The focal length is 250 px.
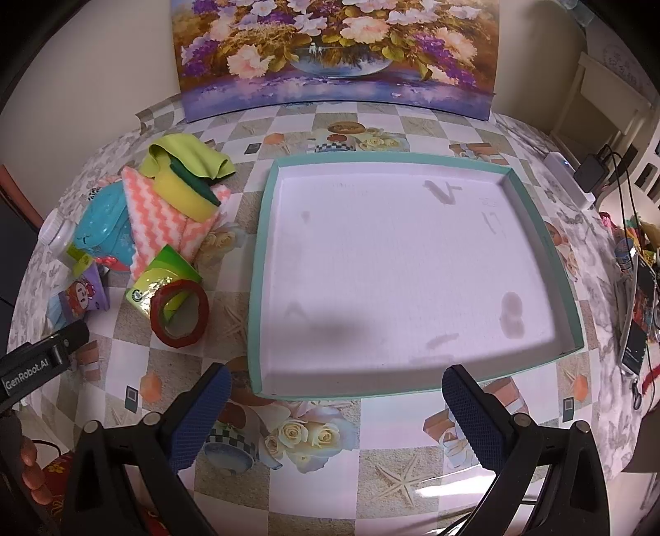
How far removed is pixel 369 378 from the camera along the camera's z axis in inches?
7.01

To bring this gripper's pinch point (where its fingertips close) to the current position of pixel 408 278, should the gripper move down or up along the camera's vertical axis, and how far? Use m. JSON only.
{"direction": "up", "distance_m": 0.047}

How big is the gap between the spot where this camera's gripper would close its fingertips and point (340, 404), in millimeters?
65

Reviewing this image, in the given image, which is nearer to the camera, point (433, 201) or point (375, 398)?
point (375, 398)

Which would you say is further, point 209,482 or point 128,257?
point 128,257

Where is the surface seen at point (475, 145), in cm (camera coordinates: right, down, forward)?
(21.3, -21.9, 29.3)

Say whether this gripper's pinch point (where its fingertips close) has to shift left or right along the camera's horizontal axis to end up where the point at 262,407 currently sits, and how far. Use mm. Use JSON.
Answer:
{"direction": "left", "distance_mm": 56}

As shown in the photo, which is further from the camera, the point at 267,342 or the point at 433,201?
the point at 433,201

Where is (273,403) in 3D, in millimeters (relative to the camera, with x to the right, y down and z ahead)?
(-46, 85, 174)

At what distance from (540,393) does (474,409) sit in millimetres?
175

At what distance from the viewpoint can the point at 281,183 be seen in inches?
10.08

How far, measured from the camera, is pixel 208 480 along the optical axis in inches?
5.72

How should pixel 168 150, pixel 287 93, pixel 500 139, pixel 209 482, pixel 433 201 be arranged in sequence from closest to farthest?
pixel 209 482 → pixel 168 150 → pixel 433 201 → pixel 500 139 → pixel 287 93

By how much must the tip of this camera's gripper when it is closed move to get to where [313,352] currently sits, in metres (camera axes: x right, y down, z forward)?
(-0.017, 0.011, 0.058)

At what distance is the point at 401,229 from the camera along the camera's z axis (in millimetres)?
229

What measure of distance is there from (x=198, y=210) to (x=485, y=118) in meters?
0.493

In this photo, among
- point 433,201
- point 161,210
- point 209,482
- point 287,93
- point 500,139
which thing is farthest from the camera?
point 287,93

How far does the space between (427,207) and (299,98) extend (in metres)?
0.312

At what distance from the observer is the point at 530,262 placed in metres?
0.212

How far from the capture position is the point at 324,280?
0.211 meters

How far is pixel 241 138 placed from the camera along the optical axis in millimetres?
313

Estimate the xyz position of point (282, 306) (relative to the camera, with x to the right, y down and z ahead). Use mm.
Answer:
(-42, 13, 203)

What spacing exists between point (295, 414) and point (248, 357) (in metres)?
0.056

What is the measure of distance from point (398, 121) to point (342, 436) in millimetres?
404

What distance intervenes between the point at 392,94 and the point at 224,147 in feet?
0.956

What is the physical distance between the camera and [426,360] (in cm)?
18.1

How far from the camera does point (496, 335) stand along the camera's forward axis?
0.185 m
